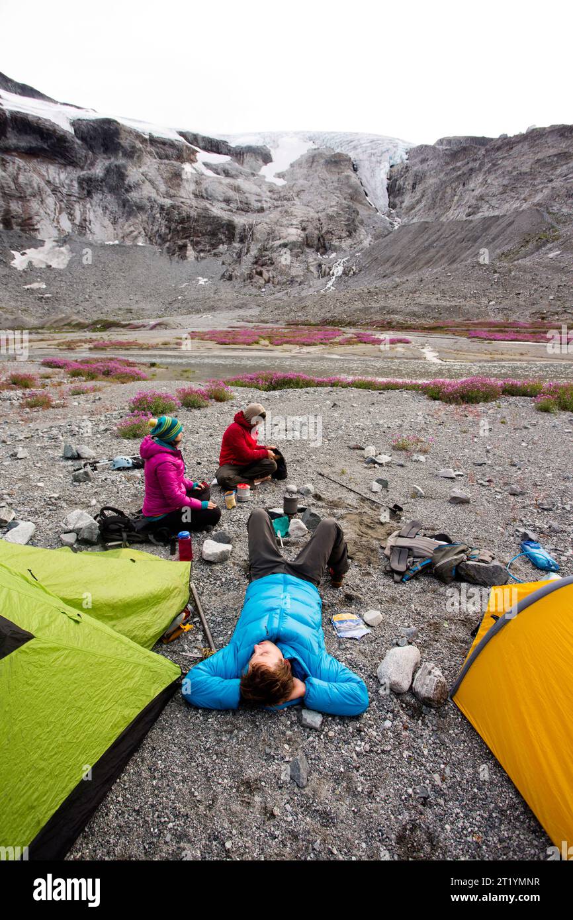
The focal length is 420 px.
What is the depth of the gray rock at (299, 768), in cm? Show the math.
Edge pixels: (301, 753), (301, 788)
Real size ≈ 27.0 cm
Size in the image = 788 - 753 = 35 px
Distance from the camera = focal length · real size / size in the image = 420 · 27.0 / 35 = 324.0 cm
